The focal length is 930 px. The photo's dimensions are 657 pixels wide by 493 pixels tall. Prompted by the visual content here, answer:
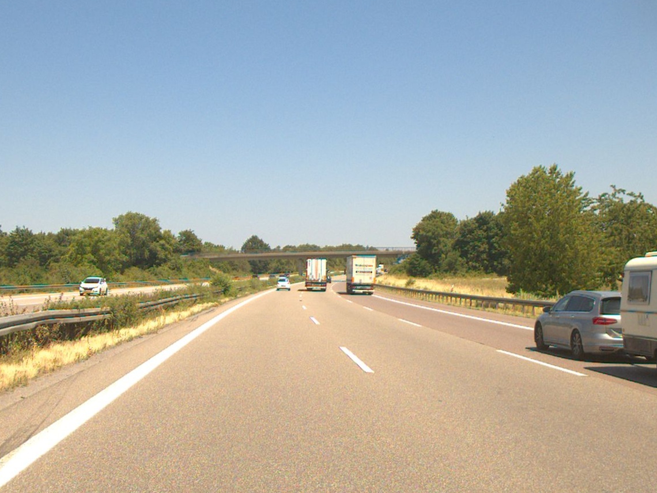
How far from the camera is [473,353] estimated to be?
20.9 meters

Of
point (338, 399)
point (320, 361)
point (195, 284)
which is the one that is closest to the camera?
point (338, 399)

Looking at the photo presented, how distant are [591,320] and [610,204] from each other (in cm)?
4794

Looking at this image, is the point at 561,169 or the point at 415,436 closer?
the point at 415,436

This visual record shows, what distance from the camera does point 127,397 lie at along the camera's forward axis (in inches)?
477

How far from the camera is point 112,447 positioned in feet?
27.6

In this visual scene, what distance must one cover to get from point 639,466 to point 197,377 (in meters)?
8.02

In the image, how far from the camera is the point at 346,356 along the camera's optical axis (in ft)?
63.7

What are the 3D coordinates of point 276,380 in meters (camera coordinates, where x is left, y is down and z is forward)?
(0.81, 1.98, 14.34)

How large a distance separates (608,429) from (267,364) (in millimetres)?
8249

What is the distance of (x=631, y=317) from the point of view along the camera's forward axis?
60.3 feet

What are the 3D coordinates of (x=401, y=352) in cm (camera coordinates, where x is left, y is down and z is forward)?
(-163, 224, 2073)

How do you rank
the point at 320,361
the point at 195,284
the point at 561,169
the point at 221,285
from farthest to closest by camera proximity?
the point at 221,285 > the point at 561,169 > the point at 195,284 > the point at 320,361

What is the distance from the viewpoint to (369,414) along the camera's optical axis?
1090 cm

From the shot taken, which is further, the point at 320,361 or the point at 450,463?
the point at 320,361

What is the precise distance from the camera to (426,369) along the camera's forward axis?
1671 centimetres

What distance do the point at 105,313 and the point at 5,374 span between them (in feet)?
38.4

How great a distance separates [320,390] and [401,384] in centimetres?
161

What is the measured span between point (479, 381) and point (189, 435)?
6868 mm

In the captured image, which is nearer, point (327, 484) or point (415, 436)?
point (327, 484)

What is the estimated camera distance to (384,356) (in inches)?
774

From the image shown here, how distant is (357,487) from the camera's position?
686cm

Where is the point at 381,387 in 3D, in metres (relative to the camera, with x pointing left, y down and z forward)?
(-0.78, 1.98, 13.65)
